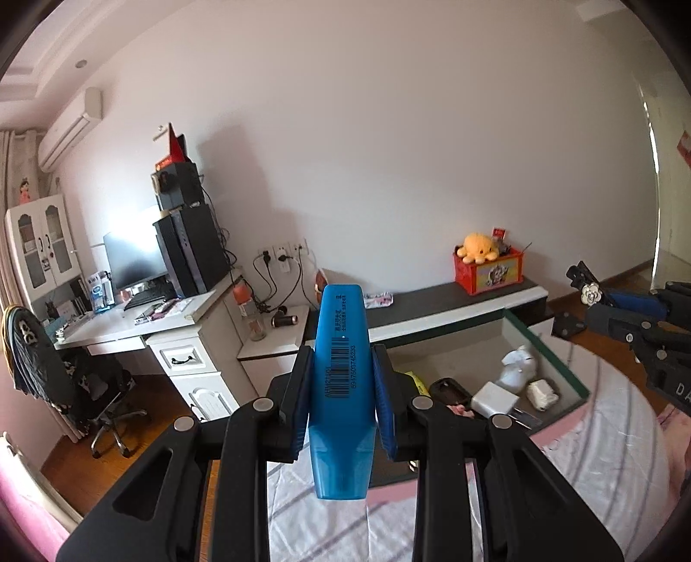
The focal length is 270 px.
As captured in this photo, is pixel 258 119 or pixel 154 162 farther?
pixel 258 119

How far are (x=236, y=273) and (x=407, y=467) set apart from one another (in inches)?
47.96

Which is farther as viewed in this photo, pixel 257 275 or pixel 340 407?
pixel 257 275

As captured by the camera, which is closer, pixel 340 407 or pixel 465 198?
pixel 340 407

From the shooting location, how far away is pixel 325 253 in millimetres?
1295

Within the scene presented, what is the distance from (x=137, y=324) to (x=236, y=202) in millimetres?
741

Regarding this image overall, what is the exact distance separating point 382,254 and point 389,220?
0.564 ft

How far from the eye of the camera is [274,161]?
114.0 centimetres

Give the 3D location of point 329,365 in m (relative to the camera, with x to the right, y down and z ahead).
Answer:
(-0.004, 0.033, 0.106)

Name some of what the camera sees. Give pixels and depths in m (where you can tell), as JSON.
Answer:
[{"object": "blue highlighter", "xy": [342, 385], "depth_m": 0.100}, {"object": "bed", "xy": [604, 454]}, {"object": "white charger", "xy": [495, 398], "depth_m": 0.253}, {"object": "office chair", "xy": [87, 381]}, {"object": "dark case", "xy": [449, 389], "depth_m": 0.320}, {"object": "open box", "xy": [561, 363], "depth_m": 0.239}]

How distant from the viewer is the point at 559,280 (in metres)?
1.338

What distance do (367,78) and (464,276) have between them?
3.537 feet

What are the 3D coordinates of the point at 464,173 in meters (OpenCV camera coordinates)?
(0.625, -0.558, 1.148)

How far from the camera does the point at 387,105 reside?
41.17 inches

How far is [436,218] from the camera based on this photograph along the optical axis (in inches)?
48.37

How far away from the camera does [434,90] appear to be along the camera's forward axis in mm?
1004

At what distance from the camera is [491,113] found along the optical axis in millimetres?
1023

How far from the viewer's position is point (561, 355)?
30.5 centimetres
